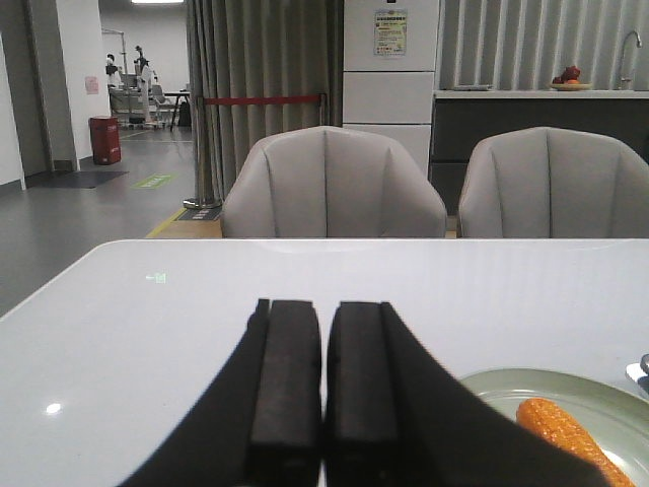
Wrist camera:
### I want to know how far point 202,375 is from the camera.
47.8cm.

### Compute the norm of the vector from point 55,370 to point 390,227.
76.3cm.

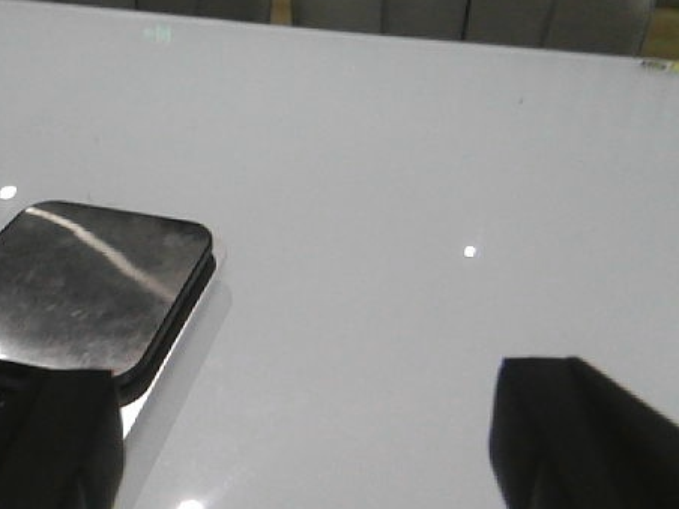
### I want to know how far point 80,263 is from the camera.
44.4cm.

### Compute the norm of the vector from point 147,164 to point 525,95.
37.2cm.

